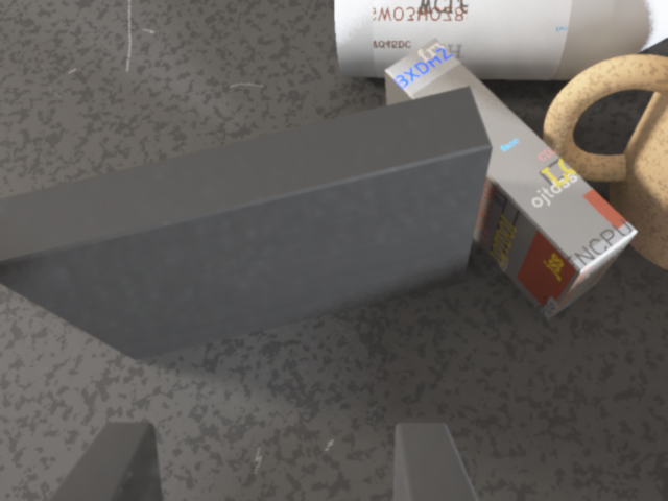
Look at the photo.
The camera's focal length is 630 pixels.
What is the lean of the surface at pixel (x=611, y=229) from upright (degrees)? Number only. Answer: 90
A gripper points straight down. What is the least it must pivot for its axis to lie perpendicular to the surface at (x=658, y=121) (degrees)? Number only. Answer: 88
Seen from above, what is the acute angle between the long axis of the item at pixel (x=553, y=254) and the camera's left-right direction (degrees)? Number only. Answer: 55
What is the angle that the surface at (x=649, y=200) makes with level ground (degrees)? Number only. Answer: 88
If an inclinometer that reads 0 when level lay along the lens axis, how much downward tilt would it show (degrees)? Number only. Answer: 66
